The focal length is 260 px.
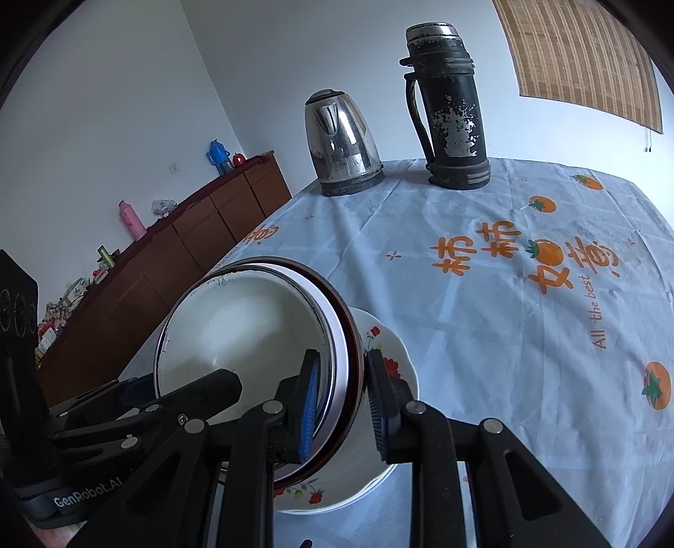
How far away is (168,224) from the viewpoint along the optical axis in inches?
62.31

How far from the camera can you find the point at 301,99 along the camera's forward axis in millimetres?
1664

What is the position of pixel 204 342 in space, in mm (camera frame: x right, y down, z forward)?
(-87, 33, 147)

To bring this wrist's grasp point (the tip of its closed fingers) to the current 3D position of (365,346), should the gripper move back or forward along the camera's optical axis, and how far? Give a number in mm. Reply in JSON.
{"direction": "forward", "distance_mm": 76}

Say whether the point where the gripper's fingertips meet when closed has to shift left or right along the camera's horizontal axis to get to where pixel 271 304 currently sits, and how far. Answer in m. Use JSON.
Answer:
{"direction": "left", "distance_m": 0.042}

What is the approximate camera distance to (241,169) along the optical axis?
81.08 inches

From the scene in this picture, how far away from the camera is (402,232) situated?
0.375 metres

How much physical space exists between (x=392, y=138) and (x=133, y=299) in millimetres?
2194

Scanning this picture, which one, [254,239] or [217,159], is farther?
[217,159]

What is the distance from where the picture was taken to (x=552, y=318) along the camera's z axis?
0.627ft

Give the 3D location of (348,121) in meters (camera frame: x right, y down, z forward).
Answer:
(0.019, -0.363, 0.473)

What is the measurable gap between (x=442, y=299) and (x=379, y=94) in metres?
1.767

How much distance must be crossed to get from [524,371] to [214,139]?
2.866 meters

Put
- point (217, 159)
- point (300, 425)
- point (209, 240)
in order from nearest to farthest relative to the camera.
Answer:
1. point (300, 425)
2. point (209, 240)
3. point (217, 159)

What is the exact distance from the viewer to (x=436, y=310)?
0.821 feet

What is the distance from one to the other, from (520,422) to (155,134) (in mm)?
2753

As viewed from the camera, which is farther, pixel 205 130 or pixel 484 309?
pixel 205 130

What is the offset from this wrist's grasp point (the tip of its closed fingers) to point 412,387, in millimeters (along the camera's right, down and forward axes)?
(47, 29, 31)

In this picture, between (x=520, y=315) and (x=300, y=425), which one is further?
(x=520, y=315)

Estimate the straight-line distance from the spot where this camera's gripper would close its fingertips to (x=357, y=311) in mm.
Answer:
96

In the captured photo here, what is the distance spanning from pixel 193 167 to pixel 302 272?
8.520 ft

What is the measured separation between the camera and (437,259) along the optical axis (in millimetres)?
306

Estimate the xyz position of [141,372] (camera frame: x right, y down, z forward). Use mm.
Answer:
(-329, 135, 319)

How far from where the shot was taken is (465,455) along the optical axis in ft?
0.206

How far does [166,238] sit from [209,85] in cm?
175.7

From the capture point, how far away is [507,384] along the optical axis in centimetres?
16.9

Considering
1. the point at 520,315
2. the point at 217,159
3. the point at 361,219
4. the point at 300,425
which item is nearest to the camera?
the point at 300,425
